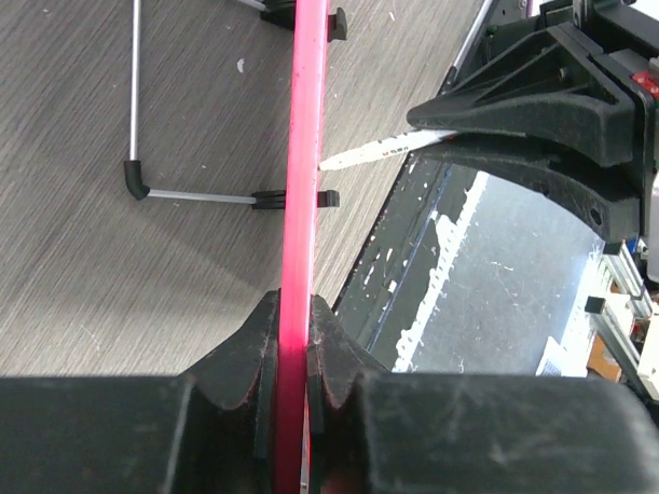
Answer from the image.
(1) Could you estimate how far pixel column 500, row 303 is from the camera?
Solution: Around 24.6in.
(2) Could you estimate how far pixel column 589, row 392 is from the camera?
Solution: Around 1.4in.
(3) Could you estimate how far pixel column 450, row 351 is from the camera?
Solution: Around 21.8in.
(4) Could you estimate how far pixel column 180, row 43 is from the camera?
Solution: Around 12.3in.
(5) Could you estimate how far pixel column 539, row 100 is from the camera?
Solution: Around 7.7in.
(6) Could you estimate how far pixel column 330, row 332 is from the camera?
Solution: Around 4.2in.
